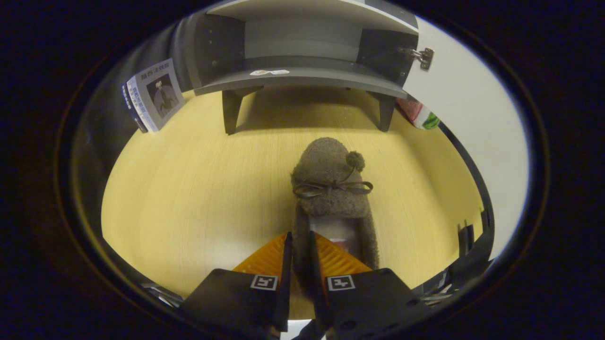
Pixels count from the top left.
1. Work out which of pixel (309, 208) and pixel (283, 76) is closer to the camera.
pixel (309, 208)
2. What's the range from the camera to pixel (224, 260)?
5.4 in
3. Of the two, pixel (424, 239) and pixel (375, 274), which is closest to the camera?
pixel (375, 274)
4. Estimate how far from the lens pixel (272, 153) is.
9.0 in
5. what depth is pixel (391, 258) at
6.0 in
